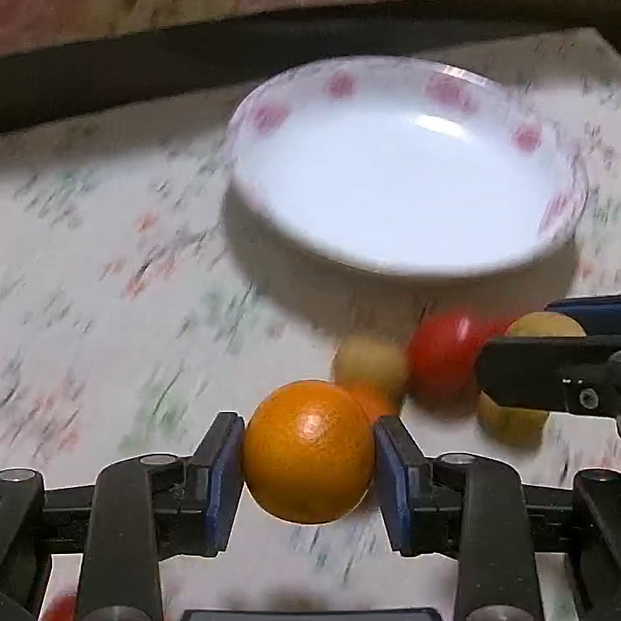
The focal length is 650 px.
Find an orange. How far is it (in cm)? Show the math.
Location: (307, 447)
Edge pixels: (308, 381), (308, 523)
Apparent size = 523 - 381 = 142 px
Physical size: about 3.2 cm
Distance from the camera = focal length * physical size / apparent size = 650 * 3.2 / 142 = 14.6 cm
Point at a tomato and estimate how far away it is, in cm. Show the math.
Location: (447, 341)
Edge pixels: (418, 398), (470, 313)
Apparent size = sqrt((470 - 418)^2 + (398 - 313)^2) = 100 px
Physical size: about 3.8 cm
Distance from the camera = focal length * physical size / apparent size = 650 * 3.8 / 100 = 24.7 cm
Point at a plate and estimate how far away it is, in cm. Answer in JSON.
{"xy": [389, 164], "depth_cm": 34.9}
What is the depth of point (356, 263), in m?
0.256
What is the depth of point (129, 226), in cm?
31.3
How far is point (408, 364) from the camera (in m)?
0.245
